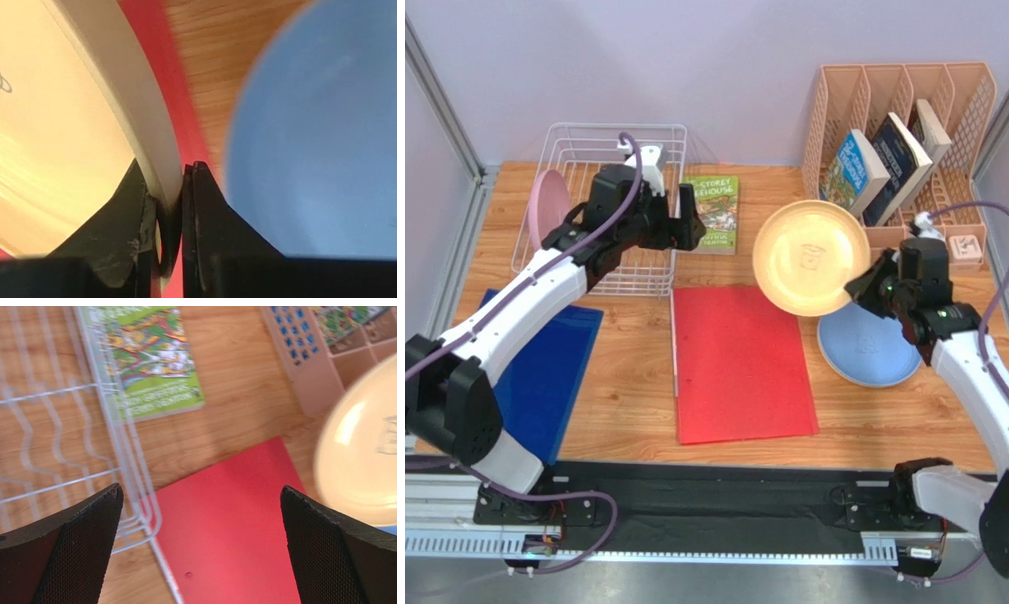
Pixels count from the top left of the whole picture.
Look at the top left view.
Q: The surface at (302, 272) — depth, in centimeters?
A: The surface at (302, 272) appears at a camera distance of 3.5 cm.
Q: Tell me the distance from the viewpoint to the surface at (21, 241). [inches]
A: From where the picture was taken, the surface at (21, 241) is about 8.0 in away.
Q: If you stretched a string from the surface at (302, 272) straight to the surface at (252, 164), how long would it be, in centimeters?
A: The surface at (302, 272) and the surface at (252, 164) are 23.7 cm apart.
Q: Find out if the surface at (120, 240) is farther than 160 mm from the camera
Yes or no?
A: No
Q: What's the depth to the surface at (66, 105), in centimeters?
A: The range from the camera to the surface at (66, 105) is 14.6 cm.
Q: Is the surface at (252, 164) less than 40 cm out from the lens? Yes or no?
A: Yes
